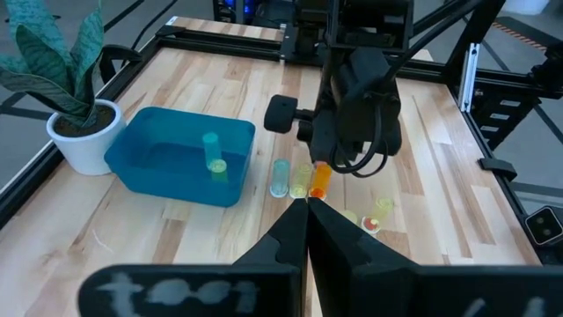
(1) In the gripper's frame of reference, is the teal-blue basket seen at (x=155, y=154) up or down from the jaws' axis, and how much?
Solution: You'd move 92 millimeters down.
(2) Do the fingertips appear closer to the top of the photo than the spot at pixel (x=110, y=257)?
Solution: Yes.
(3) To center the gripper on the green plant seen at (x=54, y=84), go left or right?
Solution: It's left for the green plant seen at (x=54, y=84).
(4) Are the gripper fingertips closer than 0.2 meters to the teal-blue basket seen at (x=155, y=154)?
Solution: no
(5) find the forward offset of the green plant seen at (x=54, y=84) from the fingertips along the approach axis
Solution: 226 millimeters more.
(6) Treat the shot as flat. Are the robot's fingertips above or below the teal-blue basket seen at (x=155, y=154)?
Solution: The robot's fingertips appear below the teal-blue basket seen at (x=155, y=154) in the shot.
